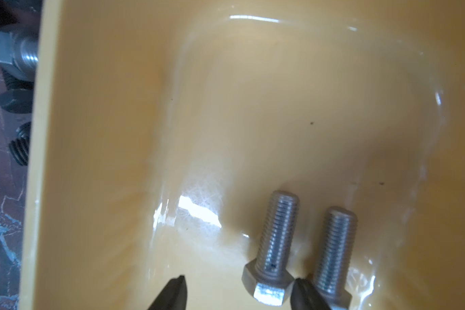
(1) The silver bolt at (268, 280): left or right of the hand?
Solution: Looks like right.
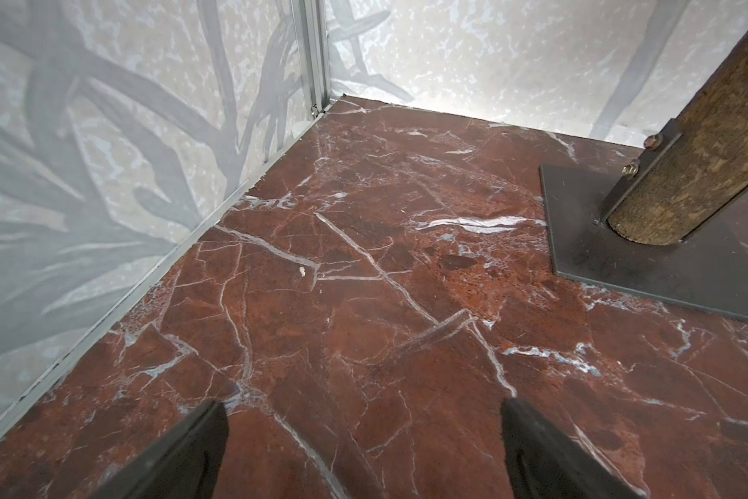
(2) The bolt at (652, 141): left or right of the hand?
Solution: Looks like right.
